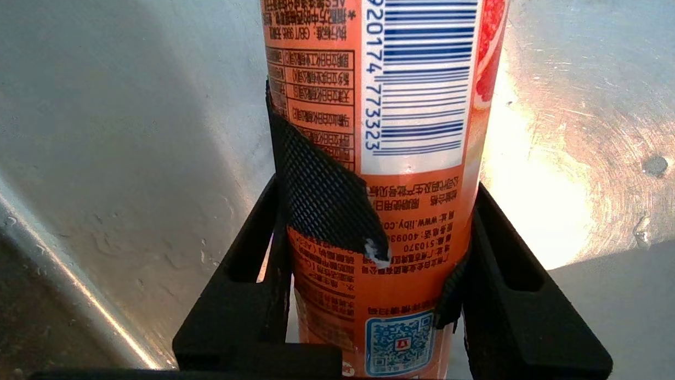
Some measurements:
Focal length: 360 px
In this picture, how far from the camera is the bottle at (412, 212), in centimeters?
I'd say 7.8 cm.
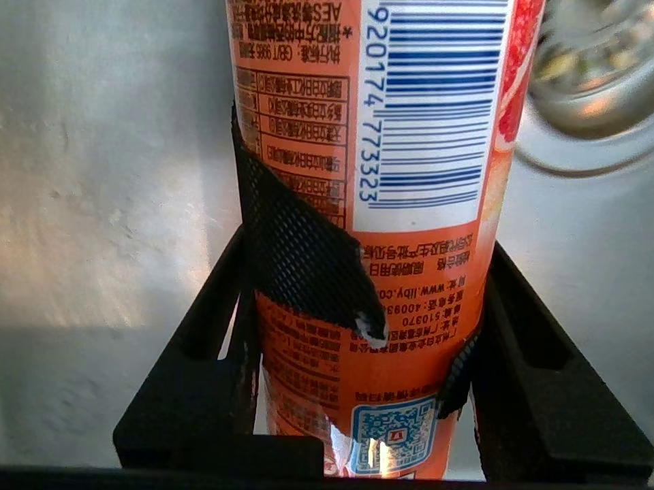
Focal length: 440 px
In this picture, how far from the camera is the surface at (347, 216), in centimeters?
I'd say 7.6 cm.
